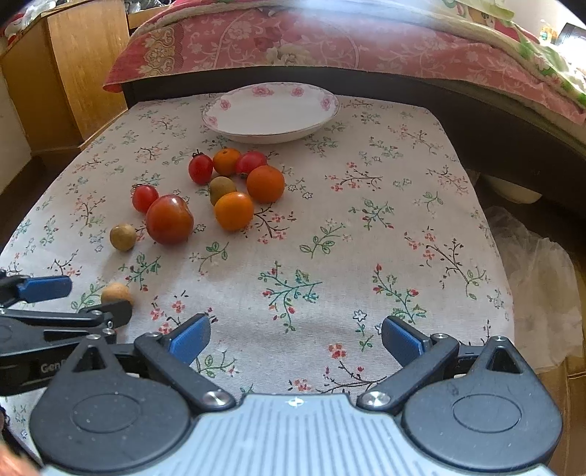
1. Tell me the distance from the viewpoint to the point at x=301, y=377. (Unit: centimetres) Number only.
15.8
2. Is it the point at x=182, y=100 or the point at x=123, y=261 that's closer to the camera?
point at x=123, y=261
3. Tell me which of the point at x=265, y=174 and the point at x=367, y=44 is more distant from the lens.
point at x=367, y=44
